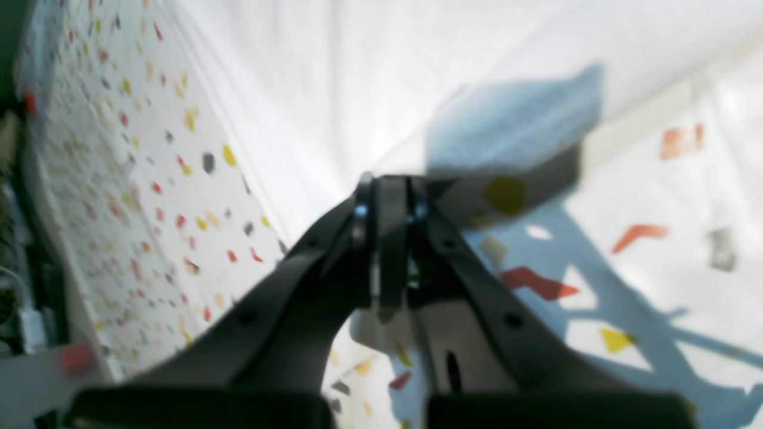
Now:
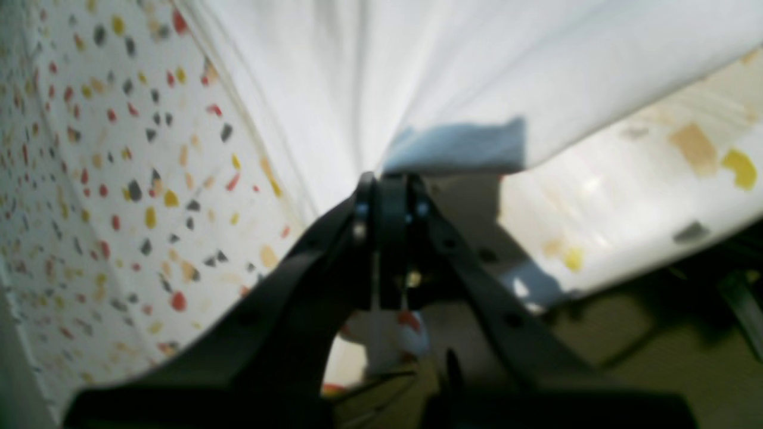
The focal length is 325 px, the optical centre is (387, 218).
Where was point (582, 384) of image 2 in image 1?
on the gripper
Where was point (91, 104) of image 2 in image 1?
[208, 238]
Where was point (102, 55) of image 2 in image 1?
[213, 188]
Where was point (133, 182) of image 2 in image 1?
hidden
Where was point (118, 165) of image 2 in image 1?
hidden
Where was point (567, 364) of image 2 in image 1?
on the gripper
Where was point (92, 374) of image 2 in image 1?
out of view
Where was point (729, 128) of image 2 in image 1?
out of view
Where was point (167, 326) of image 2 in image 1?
out of view
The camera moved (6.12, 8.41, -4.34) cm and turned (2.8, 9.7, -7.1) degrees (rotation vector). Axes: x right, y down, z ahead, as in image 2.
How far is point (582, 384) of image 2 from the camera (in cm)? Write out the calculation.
Match in image 1: it moves with the camera, so can't triangulate
Depth by eye ≈ 5.2 cm
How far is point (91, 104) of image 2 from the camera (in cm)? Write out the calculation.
Match in image 1: (208, 238)
Lens distortion: small
Without the rotation = (208, 238) rotated by (-2.8, -9.7, 7.1) degrees = (125, 229)
Parallax in y = 229 − 104 = 125 px
Pixels from centre = 229 − 218 = 11 px
Depth = (focal length × move down − pixels from centre × move ahead) / parallax = (325 × 8.41 − 11 × (-4.34)) / 125 = (2733.25 − (-47.74)) / 125 = 2780.99 / 125 = 22.2 cm
